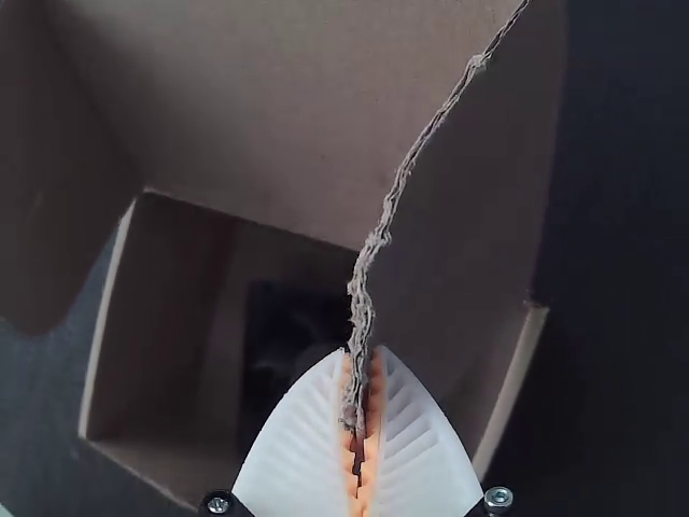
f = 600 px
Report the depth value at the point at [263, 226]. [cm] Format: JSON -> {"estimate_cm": 31.2}
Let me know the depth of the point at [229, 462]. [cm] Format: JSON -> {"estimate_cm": 28.3}
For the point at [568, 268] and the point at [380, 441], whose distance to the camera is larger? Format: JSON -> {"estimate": "point at [568, 268]"}
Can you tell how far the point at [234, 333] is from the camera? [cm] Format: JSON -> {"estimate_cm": 31.7}
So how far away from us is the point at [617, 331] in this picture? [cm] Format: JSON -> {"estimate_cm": 25.3}
